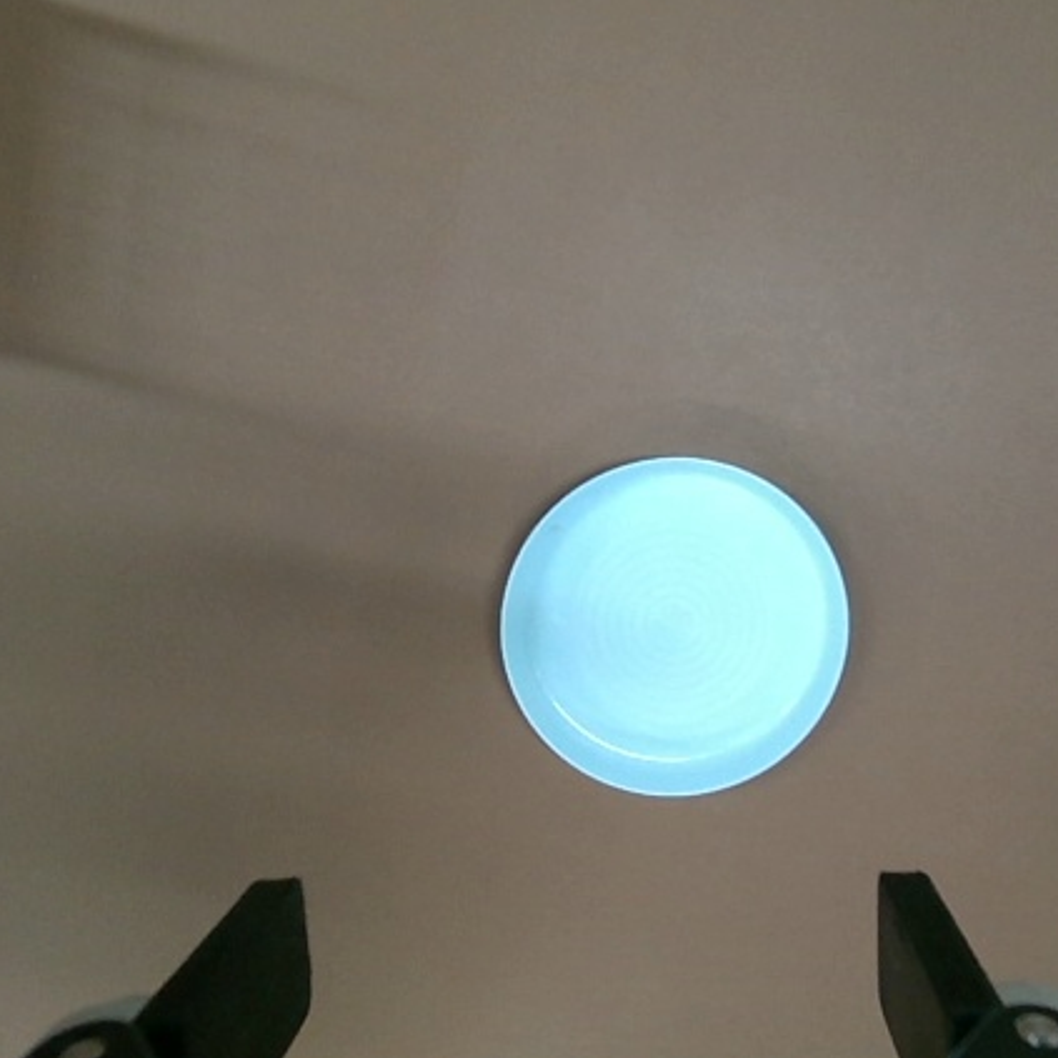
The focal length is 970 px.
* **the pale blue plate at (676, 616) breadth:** 7.2 in
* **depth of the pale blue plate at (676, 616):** 20.5 in
